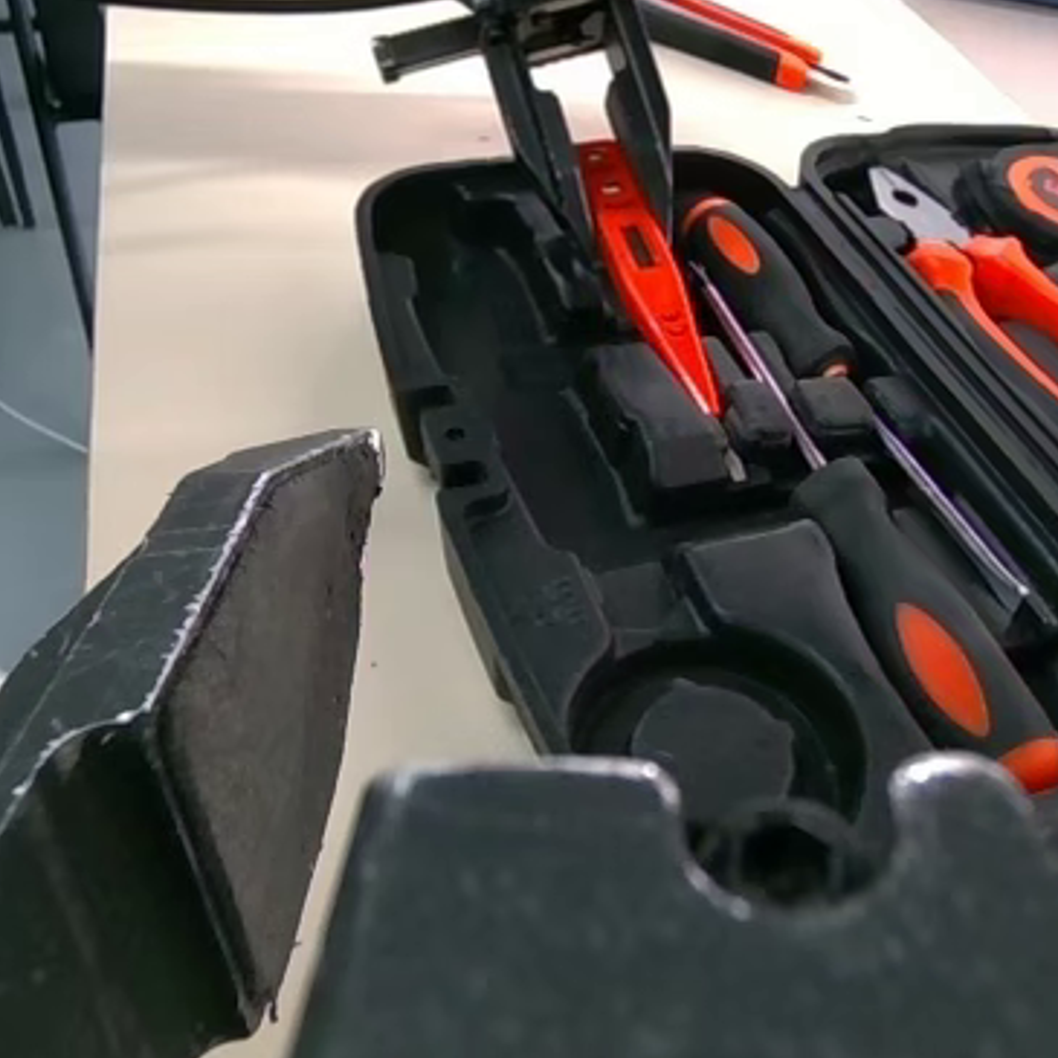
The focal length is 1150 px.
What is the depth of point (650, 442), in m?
0.281
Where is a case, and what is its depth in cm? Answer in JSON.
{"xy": [650, 592], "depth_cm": 25.3}
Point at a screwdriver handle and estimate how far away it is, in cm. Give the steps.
Location: (946, 665)
Edge pixels: (807, 478), (1040, 789)
Apparent size = sqrt((1040 - 807)^2 + (789 - 478)^2) = 389 px
True size ≈ 8.8 cm
Depth = focal length * true size / apparent size = 1150 * 8.8 / 389 = 26.0 cm
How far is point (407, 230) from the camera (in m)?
0.344
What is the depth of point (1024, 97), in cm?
54.6
